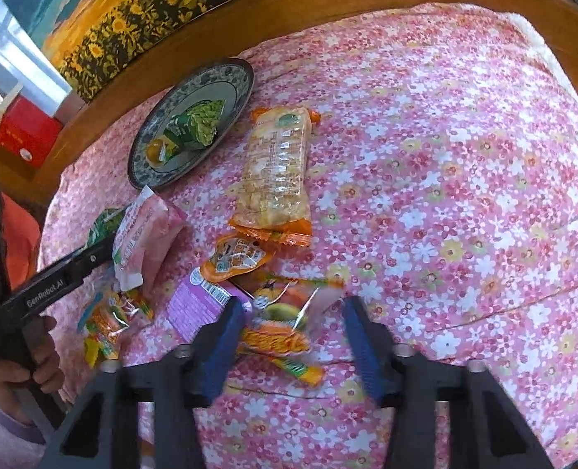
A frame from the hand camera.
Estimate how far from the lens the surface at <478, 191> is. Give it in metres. 0.110
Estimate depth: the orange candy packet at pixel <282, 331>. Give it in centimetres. 11.2
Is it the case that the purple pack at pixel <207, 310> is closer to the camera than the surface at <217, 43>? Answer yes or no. Yes.
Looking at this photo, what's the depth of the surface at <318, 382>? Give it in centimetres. 10.2
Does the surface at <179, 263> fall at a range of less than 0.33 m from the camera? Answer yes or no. Yes.
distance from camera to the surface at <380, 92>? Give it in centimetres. 16.6
